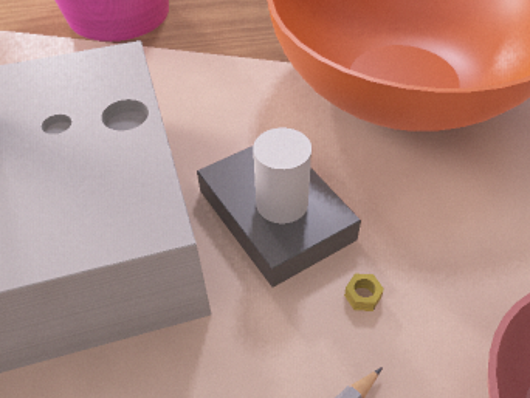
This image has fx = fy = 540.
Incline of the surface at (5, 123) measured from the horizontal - 0°
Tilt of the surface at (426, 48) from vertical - 83°
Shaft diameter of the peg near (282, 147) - 3 cm
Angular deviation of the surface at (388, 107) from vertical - 20°
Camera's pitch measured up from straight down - 40°
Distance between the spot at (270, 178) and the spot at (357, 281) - 7 cm
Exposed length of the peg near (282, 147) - 4 cm
